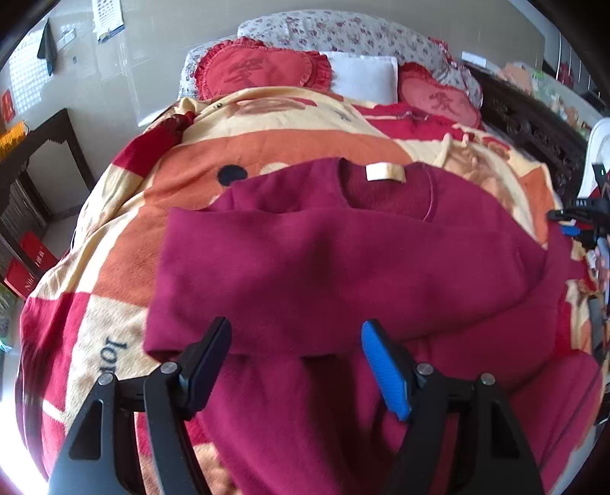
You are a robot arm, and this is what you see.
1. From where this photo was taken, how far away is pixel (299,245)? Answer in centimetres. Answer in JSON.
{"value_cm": 18.1}
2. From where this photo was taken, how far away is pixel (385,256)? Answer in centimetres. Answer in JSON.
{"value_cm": 18.5}
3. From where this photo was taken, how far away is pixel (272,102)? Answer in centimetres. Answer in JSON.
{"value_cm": 32.9}
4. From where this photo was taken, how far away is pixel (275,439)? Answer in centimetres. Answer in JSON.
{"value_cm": 10.7}
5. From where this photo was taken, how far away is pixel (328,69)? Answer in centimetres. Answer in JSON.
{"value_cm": 54.1}
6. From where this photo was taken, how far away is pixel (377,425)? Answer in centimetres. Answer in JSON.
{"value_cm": 11.8}
